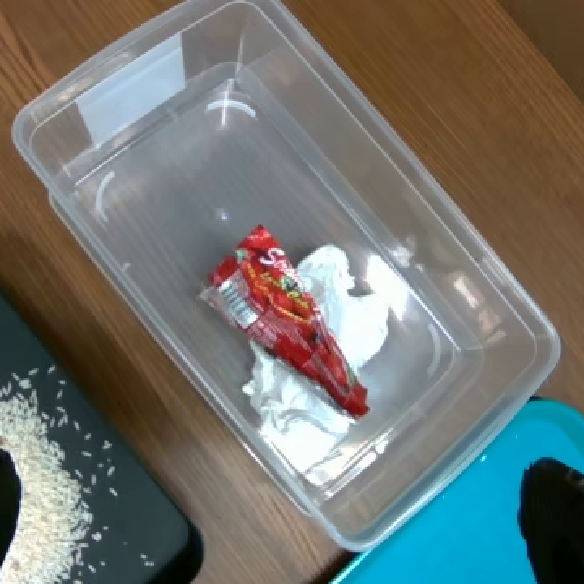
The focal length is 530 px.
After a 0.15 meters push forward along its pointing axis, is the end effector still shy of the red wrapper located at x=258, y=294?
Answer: Yes.
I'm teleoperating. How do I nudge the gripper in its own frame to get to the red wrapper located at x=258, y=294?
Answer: 0.009 meters to the left, 0.076 meters down and 0.232 meters forward.
